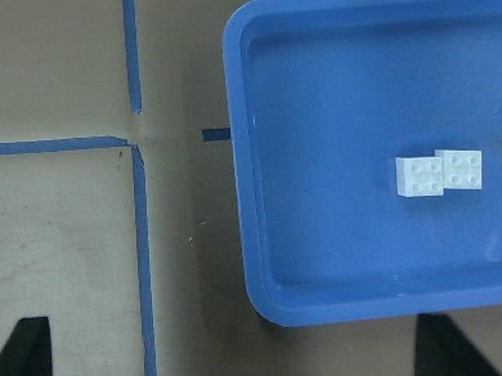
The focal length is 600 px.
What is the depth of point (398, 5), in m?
0.497
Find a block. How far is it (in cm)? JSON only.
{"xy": [420, 177], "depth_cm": 49.3}
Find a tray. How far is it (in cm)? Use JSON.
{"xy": [348, 83], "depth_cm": 51.4}
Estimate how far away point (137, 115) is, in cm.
51.0
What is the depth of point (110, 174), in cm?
50.7
